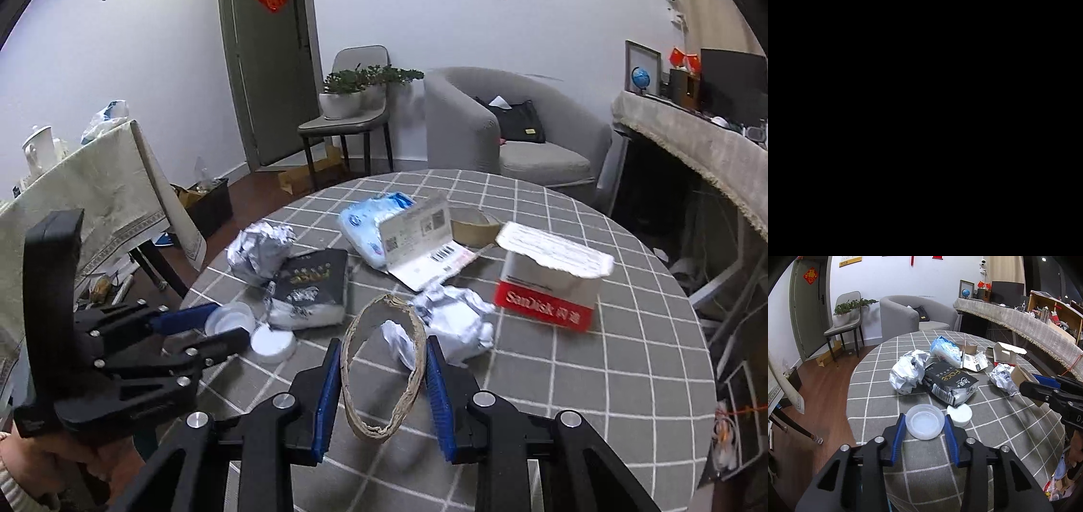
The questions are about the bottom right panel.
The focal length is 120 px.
[request] please estimate depth for the blue tissue pack at x=945, y=350
a) 11.7 cm b) 56.3 cm c) 33.4 cm d) 19.8 cm
[reply] d
[request] Tell me the distance between the camera and the black packet at x=950, y=381.
a) 37.2 cm b) 14.6 cm c) 59.3 cm d) 23.3 cm
[reply] b
[request] How much farther away does the spot at x=979, y=316 sit than the white cap at x=959, y=414?
a) 91.4 cm b) 170.5 cm c) 318.1 cm
[reply] a
[request] Between the blue tissue pack at x=945, y=350 and the round table at x=994, y=425, what's the distance?
a) 9.0 cm b) 14.0 cm c) 5.8 cm
[reply] b
[request] depth check: the spot at x=829, y=335 vs the round table at x=994, y=425, which is farther
a) the round table at x=994, y=425 b) the spot at x=829, y=335
[reply] b
